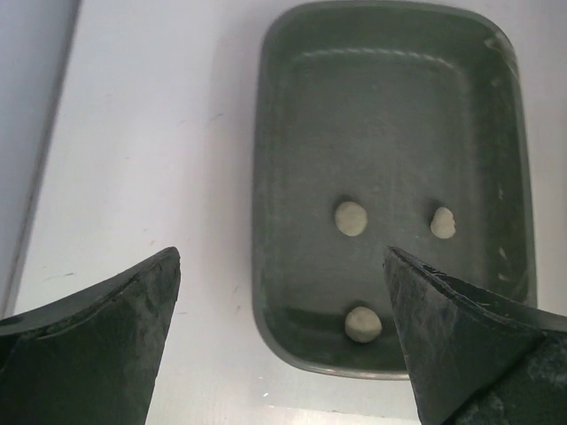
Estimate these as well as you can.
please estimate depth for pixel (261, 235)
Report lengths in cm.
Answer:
I'd say 31.2 cm.
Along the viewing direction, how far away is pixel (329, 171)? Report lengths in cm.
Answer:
Pixel (329, 171) sits about 37.6 cm away.
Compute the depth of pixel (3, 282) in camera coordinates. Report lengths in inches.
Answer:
I'd say 14.8 in.
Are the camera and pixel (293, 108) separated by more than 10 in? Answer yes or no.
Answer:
Yes.
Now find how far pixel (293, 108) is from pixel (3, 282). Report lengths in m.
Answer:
approx 0.374 m
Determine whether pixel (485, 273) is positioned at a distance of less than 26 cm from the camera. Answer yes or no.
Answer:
No.
